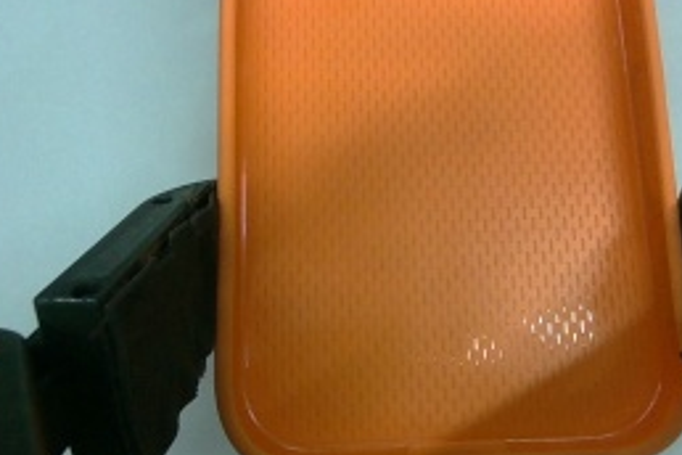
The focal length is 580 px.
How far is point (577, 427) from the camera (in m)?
0.09
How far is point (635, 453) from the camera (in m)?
0.08
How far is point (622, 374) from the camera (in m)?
0.09
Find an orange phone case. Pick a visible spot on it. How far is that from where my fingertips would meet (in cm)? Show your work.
Where the fingertips would meet: at (442, 237), depth ≈ 11.4 cm
Orange phone case: at (448, 173), depth ≈ 9.5 cm
Forward = object depth − fingertip depth = 9.5 − 11.4 = -1.9 cm
Right of the fingertips ≈ -0.1 cm
Down from the fingertips ≈ -1.2 cm
Total distance = √(forward² + right² + down²) = √((-1.9)² + (-0.1)² + (-1.2)²) = 2.2 cm
